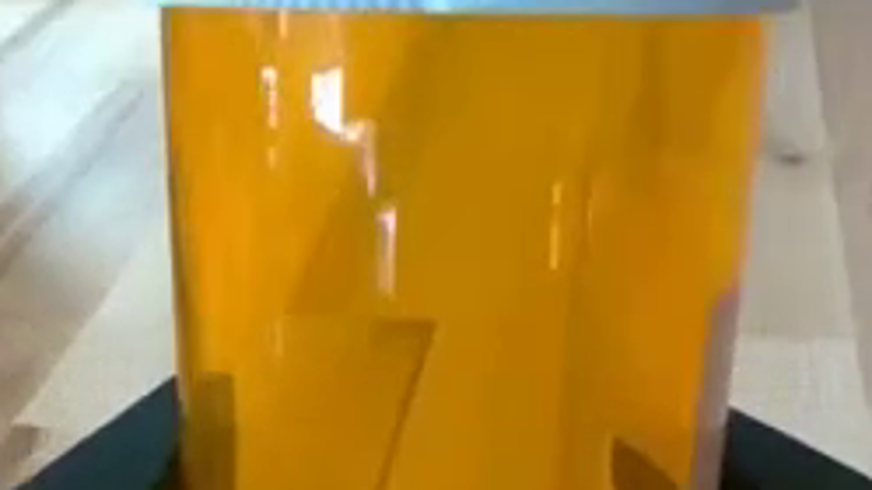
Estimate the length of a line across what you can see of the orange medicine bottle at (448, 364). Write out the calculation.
Actual size: about 4.0 cm
Opposite edges: (176, 364), (730, 364)
Size in pixels = 730 - 176 = 554 px
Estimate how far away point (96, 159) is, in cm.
35.9
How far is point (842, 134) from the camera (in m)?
0.297
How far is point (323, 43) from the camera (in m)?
0.069
